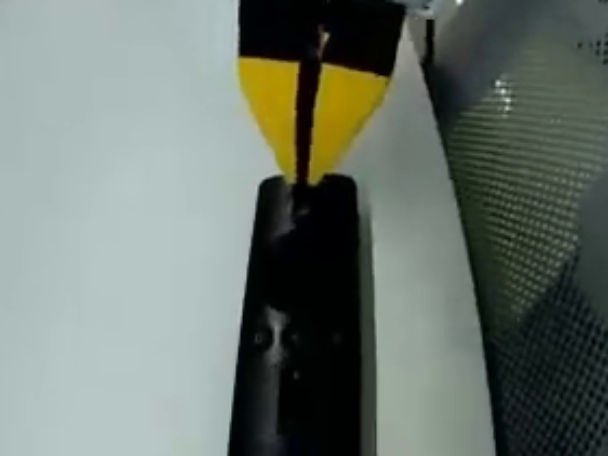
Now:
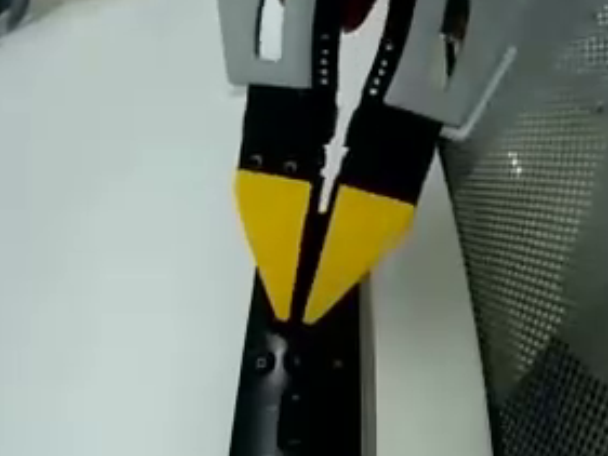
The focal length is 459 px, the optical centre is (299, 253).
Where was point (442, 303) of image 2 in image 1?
[441, 254]
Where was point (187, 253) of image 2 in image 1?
[172, 213]
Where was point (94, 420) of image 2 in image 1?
[90, 399]
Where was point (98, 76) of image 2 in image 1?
[70, 30]
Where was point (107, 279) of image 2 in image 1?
[91, 247]
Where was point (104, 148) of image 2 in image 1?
[80, 105]
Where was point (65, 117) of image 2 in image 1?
[38, 77]
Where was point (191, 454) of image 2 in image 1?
[191, 429]
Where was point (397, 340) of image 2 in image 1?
[396, 295]
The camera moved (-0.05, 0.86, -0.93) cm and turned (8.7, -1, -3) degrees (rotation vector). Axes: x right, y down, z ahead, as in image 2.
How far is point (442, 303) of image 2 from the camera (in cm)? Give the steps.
Match in image 1: (441, 254)
Lens distortion: small
Corrected for the turn = (441, 254) rotated by (-8.7, 1, 3) degrees = (450, 332)
Disparity in y = 332 - 303 = 29 px
Pixels from centre = 332 - 253 = 79 px
Depth = (focal length × move down - pixels from centre × move ahead) / disparity = (459 × 0.86 - 79 × (-0.93)) / 29 = (394.74 - (-73.47)) / 29 = 468.21 / 29 = 16.1 cm
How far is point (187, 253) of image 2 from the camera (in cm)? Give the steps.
Match in image 1: (172, 213)
Lens distortion: small
Corrected for the turn = (172, 213) rotated by (-8.7, 1, 3) degrees = (181, 276)
Disparity in y = 276 - 253 = 23 px
Pixels from centre = 276 - 253 = 23 px
Depth = (focal length × move down - pixels from centre × move ahead) / disparity = (459 × 0.86 - 23 × (-0.93)) / 23 = (394.74 - (-21.39)) / 23 = 416.13 / 23 = 18.1 cm
